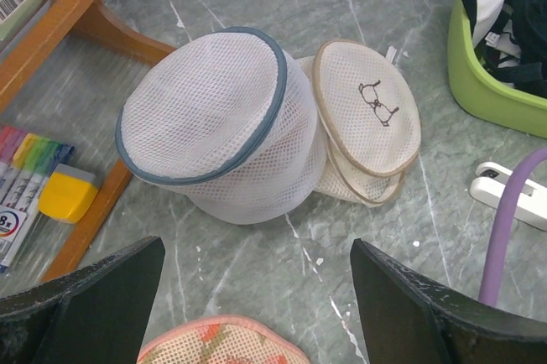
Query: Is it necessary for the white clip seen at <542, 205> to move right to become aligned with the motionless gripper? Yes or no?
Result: No
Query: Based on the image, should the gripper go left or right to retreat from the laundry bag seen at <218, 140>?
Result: Right
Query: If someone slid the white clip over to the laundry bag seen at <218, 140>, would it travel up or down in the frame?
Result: Up
